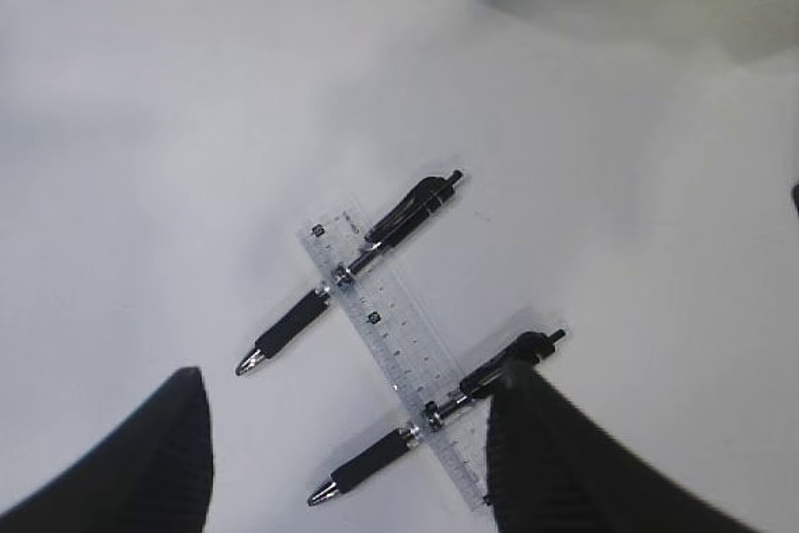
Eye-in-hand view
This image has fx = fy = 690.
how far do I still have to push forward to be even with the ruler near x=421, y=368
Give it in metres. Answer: 0.181 metres forward.
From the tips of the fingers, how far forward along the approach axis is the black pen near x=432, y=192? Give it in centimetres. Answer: About 21.7 centimetres along the axis.
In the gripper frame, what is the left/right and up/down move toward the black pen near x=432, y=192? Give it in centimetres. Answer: It's 4.6 centimetres to the right and 4.6 centimetres down.
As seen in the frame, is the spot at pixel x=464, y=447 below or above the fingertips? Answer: The spot at pixel x=464, y=447 appears below the fingertips in the frame.
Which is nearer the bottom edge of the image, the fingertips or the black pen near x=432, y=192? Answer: The fingertips are closer to the bottom edge than the black pen near x=432, y=192.
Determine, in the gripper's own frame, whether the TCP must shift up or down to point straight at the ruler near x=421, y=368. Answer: In gripper coordinates, pointing straight at the ruler near x=421, y=368 requires the gripper to move down.
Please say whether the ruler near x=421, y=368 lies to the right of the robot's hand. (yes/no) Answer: yes
